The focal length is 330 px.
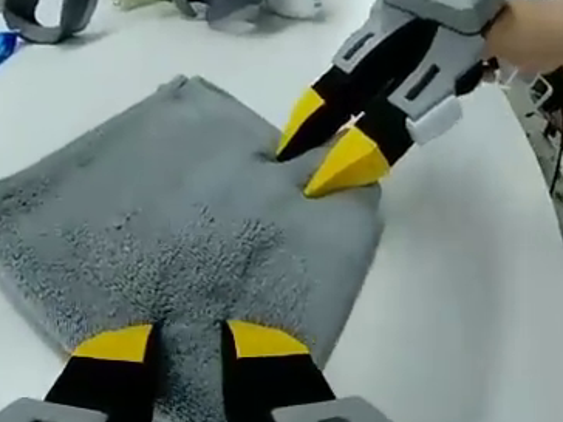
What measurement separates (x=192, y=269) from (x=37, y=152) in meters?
0.173

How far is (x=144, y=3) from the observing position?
483 millimetres

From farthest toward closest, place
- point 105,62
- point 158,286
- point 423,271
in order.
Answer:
1. point 105,62
2. point 423,271
3. point 158,286

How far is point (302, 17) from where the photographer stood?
20.53 inches

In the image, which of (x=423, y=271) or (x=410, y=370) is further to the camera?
(x=423, y=271)

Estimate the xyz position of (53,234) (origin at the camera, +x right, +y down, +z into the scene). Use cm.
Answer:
(-9.5, 1.2, 11.4)

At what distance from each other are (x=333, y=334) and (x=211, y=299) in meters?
0.057

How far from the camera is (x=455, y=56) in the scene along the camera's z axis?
0.468 feet

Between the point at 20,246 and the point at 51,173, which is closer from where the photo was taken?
the point at 20,246

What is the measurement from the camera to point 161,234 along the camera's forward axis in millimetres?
132

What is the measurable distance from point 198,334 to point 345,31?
55.7cm

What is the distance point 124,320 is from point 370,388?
0.112 m

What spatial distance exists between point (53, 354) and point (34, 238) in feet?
0.178

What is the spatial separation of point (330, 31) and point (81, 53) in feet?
1.304

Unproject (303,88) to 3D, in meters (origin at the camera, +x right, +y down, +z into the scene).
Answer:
(0.027, -0.123, 0.319)

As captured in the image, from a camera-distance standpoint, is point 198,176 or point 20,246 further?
point 198,176

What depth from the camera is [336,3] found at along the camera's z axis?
0.705 metres

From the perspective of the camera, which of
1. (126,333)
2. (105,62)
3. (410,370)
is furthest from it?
(105,62)

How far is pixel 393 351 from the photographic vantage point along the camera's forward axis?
147 mm

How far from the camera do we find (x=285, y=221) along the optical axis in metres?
0.153

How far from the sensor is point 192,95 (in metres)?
0.202

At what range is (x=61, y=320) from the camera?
0.097 metres

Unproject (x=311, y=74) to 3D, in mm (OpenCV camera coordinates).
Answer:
(39, -150, 346)
